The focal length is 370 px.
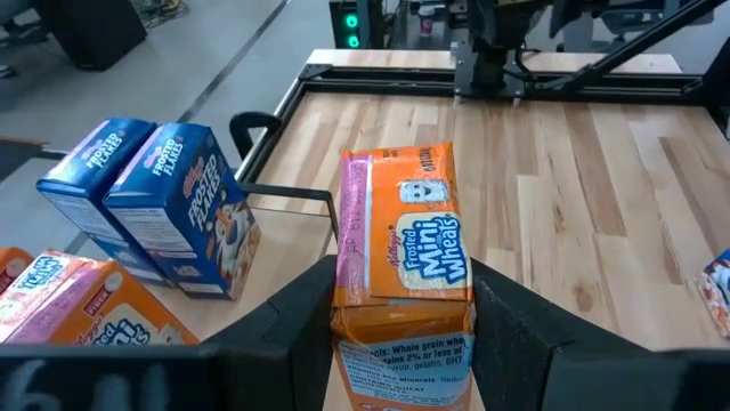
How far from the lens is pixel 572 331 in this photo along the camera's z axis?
0.207ft

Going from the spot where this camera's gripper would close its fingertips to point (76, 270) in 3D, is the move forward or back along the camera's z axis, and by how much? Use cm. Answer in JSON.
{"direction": "forward", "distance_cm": 7.0}

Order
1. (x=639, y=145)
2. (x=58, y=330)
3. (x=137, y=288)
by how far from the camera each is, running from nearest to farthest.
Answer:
(x=58, y=330)
(x=137, y=288)
(x=639, y=145)

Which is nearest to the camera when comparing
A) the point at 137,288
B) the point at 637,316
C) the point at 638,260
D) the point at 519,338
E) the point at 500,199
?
the point at 519,338

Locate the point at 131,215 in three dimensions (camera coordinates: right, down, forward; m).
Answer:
(-0.139, 0.004, 0.216)

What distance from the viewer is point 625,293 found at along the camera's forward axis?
0.426 meters

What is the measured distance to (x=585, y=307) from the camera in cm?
41.9

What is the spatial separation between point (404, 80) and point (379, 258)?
0.717 meters

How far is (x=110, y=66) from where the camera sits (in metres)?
2.985

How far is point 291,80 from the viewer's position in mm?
2552

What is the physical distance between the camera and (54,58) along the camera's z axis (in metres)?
3.152

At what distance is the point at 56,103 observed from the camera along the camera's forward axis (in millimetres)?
2653

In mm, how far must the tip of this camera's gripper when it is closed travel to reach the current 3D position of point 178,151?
185

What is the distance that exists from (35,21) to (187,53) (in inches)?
53.64

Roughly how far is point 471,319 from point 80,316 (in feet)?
0.605

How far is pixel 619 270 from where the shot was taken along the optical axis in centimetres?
44.6

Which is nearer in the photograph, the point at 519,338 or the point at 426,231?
the point at 519,338

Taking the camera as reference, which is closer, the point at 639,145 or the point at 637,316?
the point at 637,316

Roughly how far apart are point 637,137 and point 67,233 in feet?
7.397

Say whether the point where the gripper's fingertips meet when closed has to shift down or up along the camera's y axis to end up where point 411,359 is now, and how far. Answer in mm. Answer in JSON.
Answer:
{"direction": "down", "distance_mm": 18}

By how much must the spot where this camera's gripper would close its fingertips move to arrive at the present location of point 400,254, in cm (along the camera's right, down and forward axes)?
(-0.2, -0.8, -1.7)

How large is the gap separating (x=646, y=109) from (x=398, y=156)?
0.728m

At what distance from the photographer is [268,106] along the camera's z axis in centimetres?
235.6

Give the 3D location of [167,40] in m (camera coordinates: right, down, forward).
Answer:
(-1.760, -1.477, 3.219)

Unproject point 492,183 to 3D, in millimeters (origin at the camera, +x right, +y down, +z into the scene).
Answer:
(189, -38, 560)

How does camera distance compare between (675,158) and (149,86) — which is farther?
(149,86)
